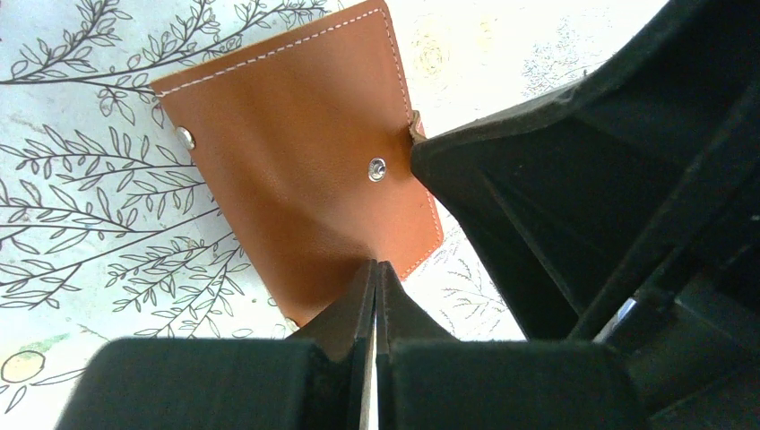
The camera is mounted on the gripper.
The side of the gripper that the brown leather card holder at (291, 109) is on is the left.
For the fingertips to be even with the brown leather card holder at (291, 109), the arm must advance 0.6in.
